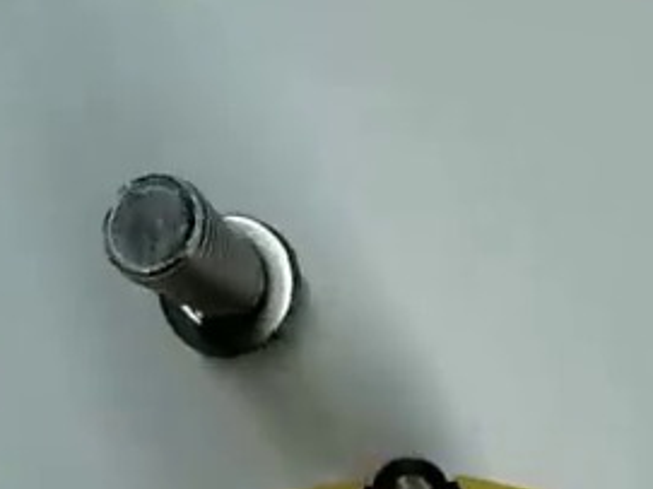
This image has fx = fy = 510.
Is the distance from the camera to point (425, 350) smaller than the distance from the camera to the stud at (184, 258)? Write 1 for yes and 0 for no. 0
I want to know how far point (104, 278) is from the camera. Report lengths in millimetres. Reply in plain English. Point (104, 278) lies at roughly 145 millimetres from the camera.
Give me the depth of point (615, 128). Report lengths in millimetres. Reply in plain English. From where the picture was taken, point (615, 128) is about 147 millimetres away.
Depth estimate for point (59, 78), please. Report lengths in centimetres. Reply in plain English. Looking through the camera, point (59, 78) is about 16.8 centimetres away.
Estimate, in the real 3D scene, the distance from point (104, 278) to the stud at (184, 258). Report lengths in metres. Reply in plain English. distance from point (104, 278) to the stud at (184, 258) is roughly 0.083 metres
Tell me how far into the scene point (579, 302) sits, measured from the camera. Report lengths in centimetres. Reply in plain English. Seen from the camera, point (579, 302) lies at a depth of 13.3 centimetres.
